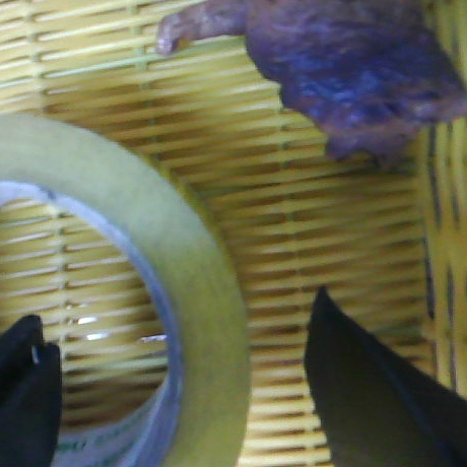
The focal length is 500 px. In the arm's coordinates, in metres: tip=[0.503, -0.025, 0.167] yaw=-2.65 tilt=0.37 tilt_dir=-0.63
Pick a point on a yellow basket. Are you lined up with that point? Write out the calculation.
Yellow basket: at (399, 244)
Where the gripper would land: (182, 348)
Gap right in the picture ~ 0.057 m
Gap up in the picture ~ 0.020 m
Picture right, in the arm's axes = (cos(yaw), sin(yaw)) = (cos(-2.65), sin(-2.65)) = (-0.882, -0.472)
Picture up, in the arm's axes = (-sin(yaw), cos(yaw)) = (0.472, -0.882)
Move = gap right * picture right + gap up * picture up = 0.057 * (-0.882, -0.472) + 0.020 * (0.472, -0.882) = (-0.041, -0.045) m
Target = tip + move = (0.503, -0.025) + (-0.041, -0.045) = (0.462, -0.070) m
Length of the move = sqrt((-0.041)**2 + (-0.045)**2) = 0.061 m
Lined up (within 0.02 m)? 0.061 >= 0.02, so no
